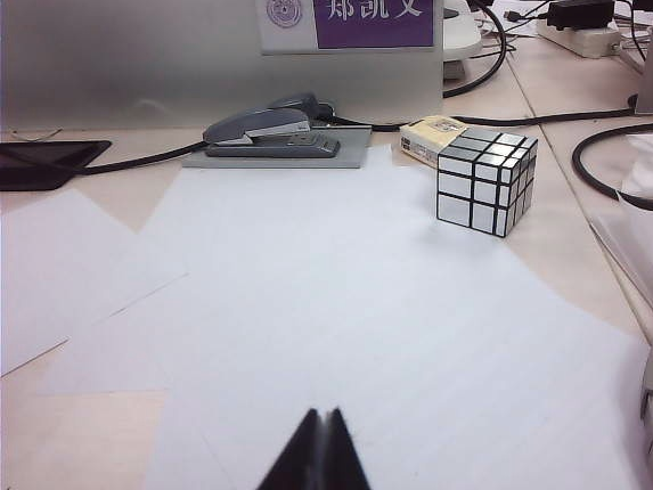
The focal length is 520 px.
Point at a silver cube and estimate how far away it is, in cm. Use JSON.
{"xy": [486, 179], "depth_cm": 36.7}
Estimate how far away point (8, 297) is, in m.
0.36
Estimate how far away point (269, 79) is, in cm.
56.6
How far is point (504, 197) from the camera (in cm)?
36.7
